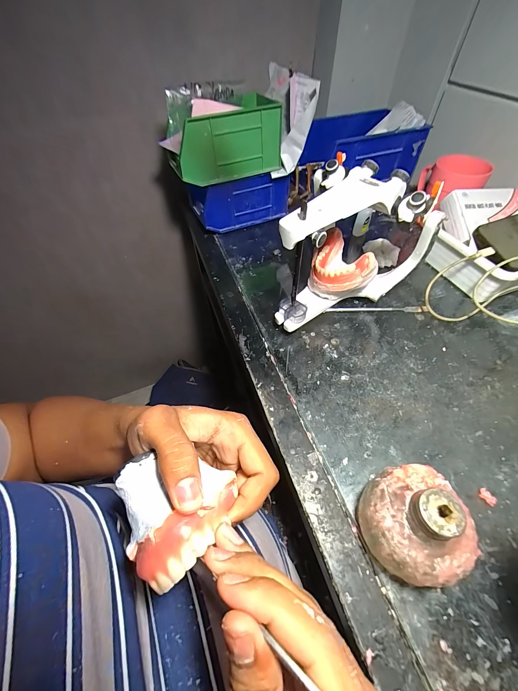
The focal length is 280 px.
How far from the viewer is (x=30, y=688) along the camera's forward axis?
0.137 meters

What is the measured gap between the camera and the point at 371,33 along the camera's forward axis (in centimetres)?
49.7

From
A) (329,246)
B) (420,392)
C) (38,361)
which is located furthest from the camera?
(38,361)

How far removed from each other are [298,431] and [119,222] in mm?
644

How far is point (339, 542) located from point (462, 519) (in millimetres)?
99

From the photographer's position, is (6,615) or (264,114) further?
(264,114)

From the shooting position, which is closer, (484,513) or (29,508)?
(29,508)

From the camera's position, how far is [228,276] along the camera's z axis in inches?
17.26

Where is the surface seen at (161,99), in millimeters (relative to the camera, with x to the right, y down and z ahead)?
(-164, -413, 463)

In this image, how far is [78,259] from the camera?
28.66 inches

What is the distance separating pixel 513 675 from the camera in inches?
7.26

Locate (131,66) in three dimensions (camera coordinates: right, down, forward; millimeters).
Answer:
(-180, -395, 391)

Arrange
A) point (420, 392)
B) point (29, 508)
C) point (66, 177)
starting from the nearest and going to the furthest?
point (29, 508) < point (420, 392) < point (66, 177)

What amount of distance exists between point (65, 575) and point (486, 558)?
310 mm

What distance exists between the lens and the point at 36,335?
0.838 meters

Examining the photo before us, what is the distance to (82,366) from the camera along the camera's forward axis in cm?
92.8

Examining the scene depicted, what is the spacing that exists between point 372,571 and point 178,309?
842 millimetres

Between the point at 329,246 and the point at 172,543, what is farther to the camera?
the point at 329,246

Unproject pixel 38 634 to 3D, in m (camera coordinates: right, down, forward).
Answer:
(-0.121, 0.159, 0.152)

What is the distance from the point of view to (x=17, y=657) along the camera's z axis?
14.1 cm

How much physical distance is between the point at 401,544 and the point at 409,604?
61 millimetres

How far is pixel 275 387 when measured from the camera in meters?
0.320

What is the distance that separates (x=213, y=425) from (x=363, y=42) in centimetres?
71.7
